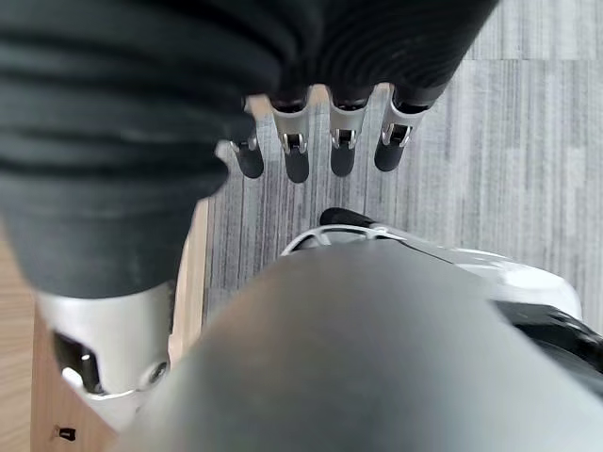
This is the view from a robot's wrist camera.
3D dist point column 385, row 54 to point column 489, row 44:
0.707 m
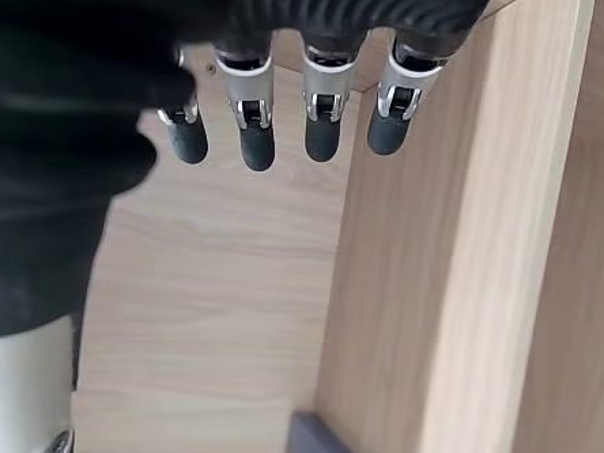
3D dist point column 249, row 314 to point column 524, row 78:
0.422 m
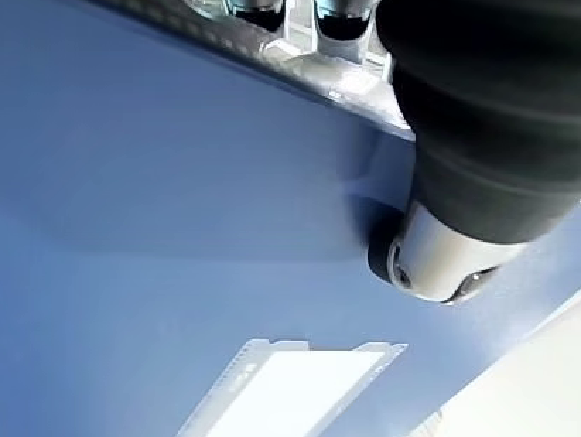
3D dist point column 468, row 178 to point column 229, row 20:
0.056 m
